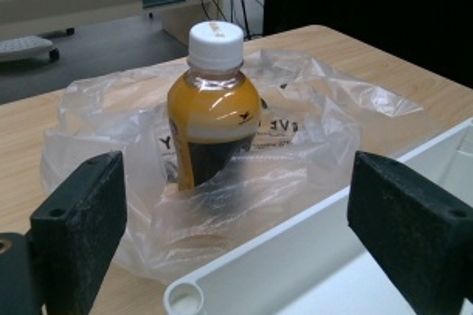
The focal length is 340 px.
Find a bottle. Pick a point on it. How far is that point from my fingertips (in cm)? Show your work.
Where the fingertips would meet: at (230, 176), depth: about 11.4 cm
Bottle: at (214, 103), depth: about 18.8 cm
Ahead = object depth - fingertip depth = 18.8 - 11.4 = 7.4 cm
Right of the fingertips: about -0.2 cm
Down from the fingertips: about -3.6 cm
Total distance = sqrt(ahead^2 + right^2 + down^2) = sqrt(7.4^2 + (-0.2)^2 + (-3.6)^2) = 8.2 cm
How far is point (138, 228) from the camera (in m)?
0.192
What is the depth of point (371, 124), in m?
0.315
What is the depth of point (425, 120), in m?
0.287
